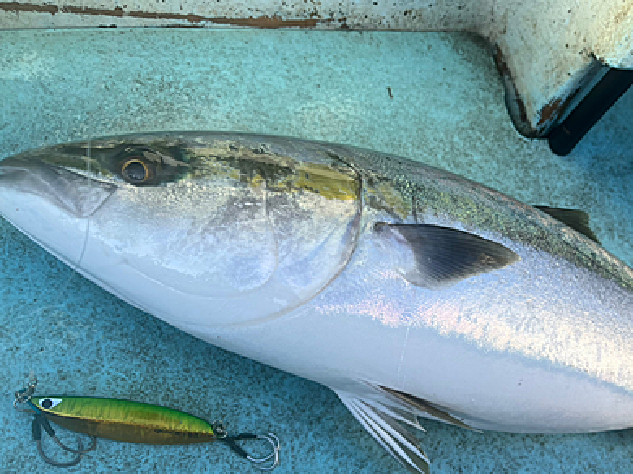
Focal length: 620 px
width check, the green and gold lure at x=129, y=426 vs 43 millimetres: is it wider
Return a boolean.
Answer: false
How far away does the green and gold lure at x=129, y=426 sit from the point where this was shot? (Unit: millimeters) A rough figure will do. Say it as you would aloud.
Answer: four hundred thirty-two millimetres
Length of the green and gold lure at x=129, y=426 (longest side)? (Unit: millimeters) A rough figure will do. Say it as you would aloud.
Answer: one hundred eighty-five millimetres
